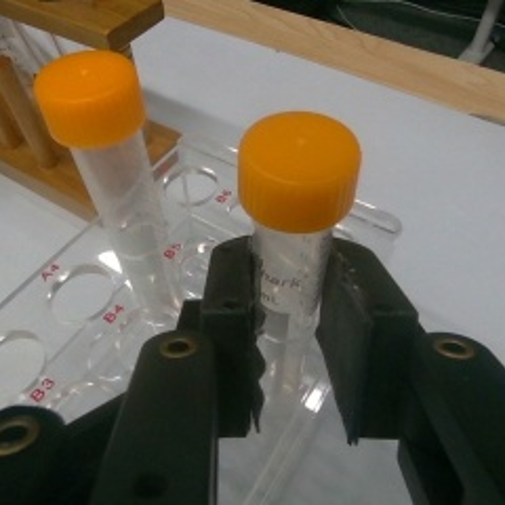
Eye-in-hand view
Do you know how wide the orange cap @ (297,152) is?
1.8 centimetres
